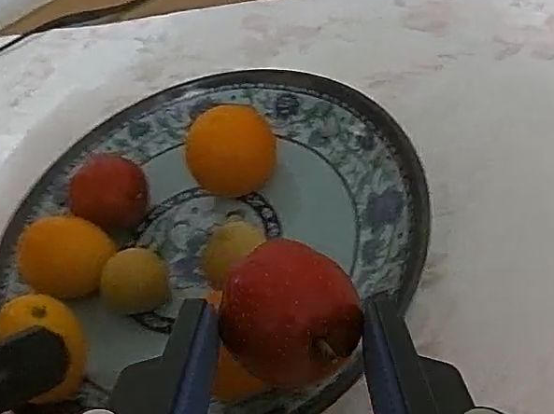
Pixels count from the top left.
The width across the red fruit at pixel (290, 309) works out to 0.029 metres.
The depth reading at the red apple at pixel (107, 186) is 0.215 metres.
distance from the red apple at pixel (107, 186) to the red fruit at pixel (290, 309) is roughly 0.126 metres
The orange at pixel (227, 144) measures 0.034 metres across.
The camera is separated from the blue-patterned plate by 0.211 metres.
